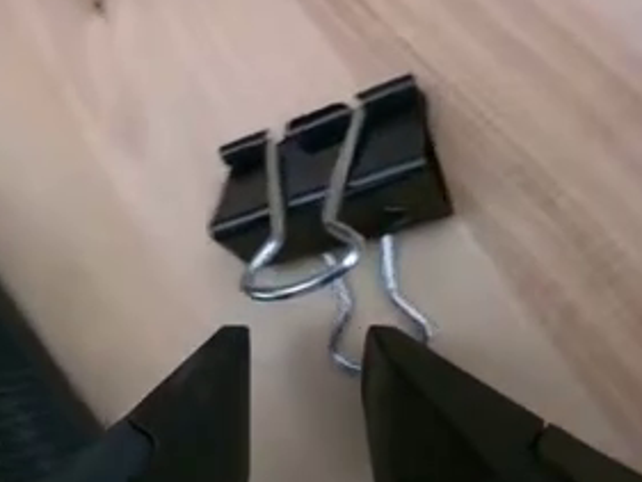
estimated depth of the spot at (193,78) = 12.8cm.
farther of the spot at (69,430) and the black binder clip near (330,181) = The spot at (69,430).
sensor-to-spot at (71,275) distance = 13.5cm.
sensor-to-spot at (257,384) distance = 12.0cm.
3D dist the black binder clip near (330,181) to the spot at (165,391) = 3.8cm.
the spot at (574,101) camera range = 10.6cm.
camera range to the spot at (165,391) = 8.1cm.
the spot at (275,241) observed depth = 11.1cm.
